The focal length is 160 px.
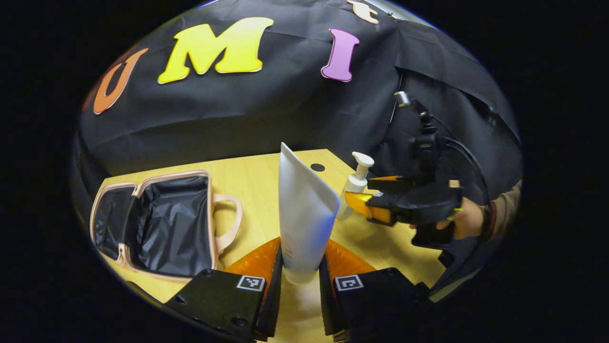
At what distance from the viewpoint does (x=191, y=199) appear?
0.306 meters

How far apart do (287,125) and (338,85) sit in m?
0.288

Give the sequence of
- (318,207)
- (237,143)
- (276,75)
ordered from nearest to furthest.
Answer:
1. (318,207)
2. (276,75)
3. (237,143)

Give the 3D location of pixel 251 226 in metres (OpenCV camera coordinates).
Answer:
(-0.120, 0.138, 0.311)

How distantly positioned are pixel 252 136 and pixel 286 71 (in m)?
0.290

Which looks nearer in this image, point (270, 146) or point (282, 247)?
point (282, 247)

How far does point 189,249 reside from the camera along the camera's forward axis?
20.1 centimetres

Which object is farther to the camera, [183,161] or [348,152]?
[348,152]

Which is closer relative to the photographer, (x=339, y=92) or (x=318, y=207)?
(x=318, y=207)

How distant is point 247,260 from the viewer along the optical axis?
90 mm

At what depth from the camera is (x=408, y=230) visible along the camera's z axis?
13.90 inches

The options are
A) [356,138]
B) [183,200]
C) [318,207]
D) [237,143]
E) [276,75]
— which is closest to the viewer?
[318,207]

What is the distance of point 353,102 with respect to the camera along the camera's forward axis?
1.923 feet

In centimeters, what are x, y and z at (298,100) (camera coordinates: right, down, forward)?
(-1.9, -29.9, 48.8)

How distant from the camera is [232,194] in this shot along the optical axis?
15.12 inches

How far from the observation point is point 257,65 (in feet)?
1.141

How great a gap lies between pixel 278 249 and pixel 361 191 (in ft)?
0.799

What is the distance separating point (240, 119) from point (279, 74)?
0.717 ft

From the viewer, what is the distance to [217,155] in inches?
18.93

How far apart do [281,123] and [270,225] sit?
39.7 centimetres

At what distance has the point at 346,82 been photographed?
502 millimetres

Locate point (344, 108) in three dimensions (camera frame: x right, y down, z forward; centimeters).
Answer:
(17.6, -31.8, 58.7)

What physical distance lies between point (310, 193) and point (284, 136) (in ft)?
1.715
